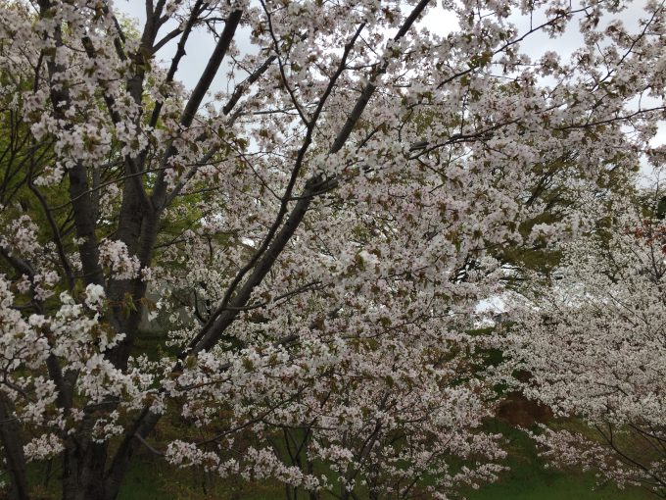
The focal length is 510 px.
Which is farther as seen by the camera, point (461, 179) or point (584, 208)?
point (584, 208)

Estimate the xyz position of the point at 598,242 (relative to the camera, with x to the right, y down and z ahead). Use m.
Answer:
(10.14, -0.28, 19.56)

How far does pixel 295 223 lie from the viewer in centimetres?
497

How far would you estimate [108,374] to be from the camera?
3531 mm

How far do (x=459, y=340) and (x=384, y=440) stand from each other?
3113 millimetres

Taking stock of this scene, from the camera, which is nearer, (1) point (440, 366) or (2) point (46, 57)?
(2) point (46, 57)

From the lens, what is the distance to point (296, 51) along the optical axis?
4.55 meters

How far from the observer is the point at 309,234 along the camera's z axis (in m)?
8.03

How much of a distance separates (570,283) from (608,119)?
1289cm

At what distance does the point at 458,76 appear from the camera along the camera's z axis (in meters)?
4.85

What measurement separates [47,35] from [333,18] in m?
2.58

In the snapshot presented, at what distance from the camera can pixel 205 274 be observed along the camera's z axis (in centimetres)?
1000

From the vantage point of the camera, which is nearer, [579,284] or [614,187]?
[579,284]

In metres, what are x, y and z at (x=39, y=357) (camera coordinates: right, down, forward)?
(-1.95, 0.71, 3.40)

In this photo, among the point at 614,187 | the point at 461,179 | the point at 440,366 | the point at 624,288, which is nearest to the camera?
the point at 461,179

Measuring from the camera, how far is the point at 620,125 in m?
5.41

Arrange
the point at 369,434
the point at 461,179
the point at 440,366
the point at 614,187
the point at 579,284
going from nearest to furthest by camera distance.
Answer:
1. the point at 461,179
2. the point at 369,434
3. the point at 440,366
4. the point at 579,284
5. the point at 614,187

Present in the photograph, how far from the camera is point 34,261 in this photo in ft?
26.2

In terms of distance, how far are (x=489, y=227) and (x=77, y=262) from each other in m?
6.35

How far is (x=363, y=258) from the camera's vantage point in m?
3.82

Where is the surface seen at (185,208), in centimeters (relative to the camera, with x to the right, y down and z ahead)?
(-432, -122, 1502)

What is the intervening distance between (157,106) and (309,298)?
3499mm

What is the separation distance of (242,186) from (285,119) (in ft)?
10.4
